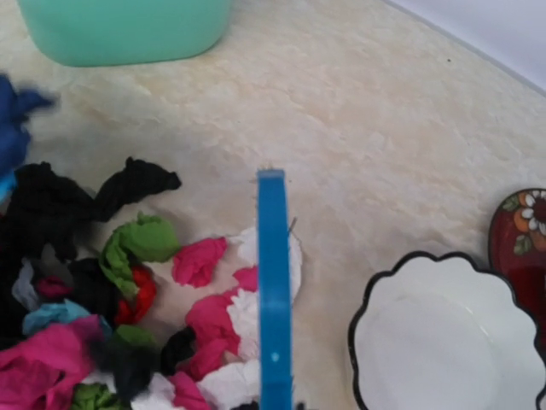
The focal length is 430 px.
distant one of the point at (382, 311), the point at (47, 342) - The point at (382, 311)
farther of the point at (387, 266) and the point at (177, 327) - The point at (387, 266)
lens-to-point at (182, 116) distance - 34.8cm
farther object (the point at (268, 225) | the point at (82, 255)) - The point at (82, 255)
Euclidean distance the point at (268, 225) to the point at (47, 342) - 15.3cm
